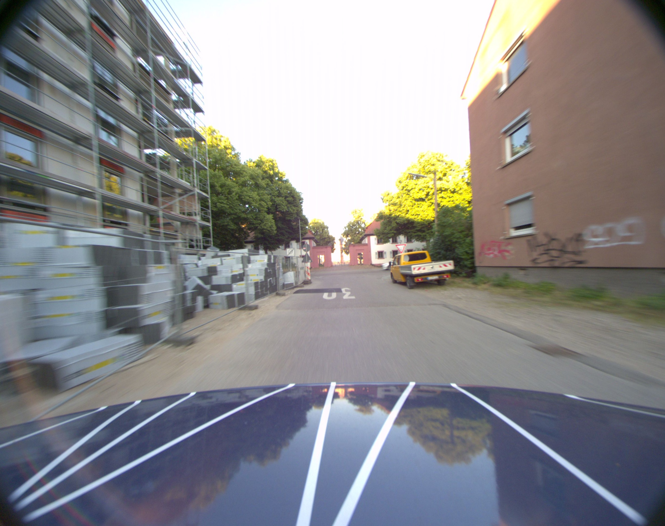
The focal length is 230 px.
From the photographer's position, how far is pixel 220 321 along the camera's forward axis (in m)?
6.30

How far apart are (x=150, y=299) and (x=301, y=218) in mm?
32932

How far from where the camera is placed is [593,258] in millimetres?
6037

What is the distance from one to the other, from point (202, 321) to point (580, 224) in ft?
37.0

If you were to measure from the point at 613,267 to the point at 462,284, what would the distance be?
6094mm

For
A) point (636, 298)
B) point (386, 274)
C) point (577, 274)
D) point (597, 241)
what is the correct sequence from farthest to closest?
point (386, 274) > point (577, 274) > point (597, 241) > point (636, 298)

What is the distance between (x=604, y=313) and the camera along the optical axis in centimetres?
546

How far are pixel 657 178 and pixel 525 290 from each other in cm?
432

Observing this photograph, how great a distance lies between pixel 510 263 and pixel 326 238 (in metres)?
55.8

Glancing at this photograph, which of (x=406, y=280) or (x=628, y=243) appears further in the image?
(x=406, y=280)

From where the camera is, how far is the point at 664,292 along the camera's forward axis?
4815 millimetres

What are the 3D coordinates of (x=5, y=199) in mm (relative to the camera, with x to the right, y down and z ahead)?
(-10081, -2035, 7167)

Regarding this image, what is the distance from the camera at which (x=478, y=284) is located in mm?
10378

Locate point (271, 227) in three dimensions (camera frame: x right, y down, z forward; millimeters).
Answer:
(-7721, -4716, 28904)

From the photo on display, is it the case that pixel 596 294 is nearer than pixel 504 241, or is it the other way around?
pixel 596 294

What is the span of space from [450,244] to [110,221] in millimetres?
16491

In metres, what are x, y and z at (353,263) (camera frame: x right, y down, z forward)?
(4.18, -0.37, 48.60)

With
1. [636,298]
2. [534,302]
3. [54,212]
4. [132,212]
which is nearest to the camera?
[636,298]

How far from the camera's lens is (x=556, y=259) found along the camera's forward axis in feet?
23.1

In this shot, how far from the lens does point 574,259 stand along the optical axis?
6541 mm

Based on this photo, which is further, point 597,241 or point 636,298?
point 597,241

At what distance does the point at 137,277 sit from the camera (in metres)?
4.88

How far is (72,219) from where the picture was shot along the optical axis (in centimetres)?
892
